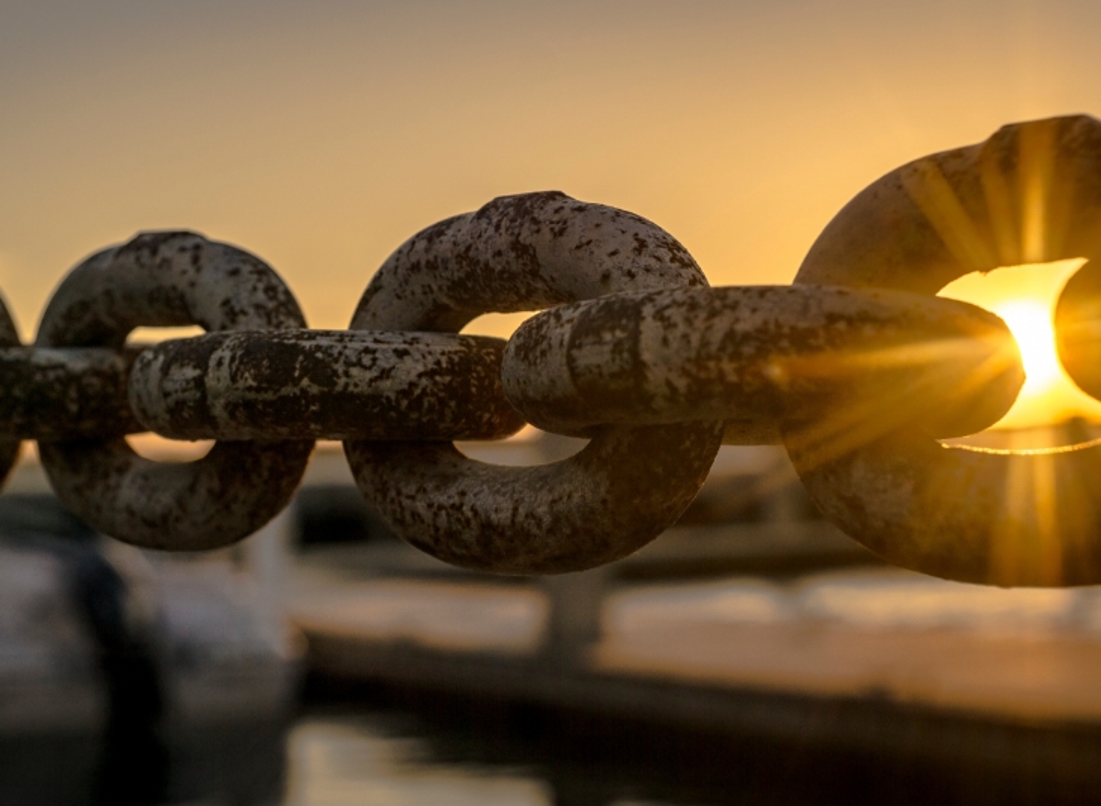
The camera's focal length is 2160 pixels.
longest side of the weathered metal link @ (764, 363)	12 cm.
